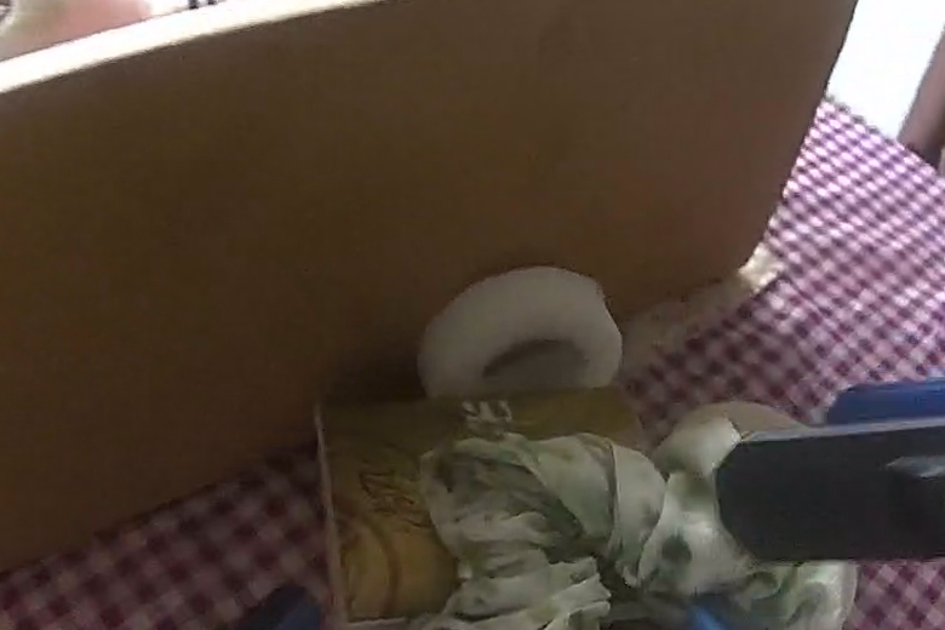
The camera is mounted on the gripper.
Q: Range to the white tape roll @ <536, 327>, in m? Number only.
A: 0.205
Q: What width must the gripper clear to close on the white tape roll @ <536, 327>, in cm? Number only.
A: 2.8
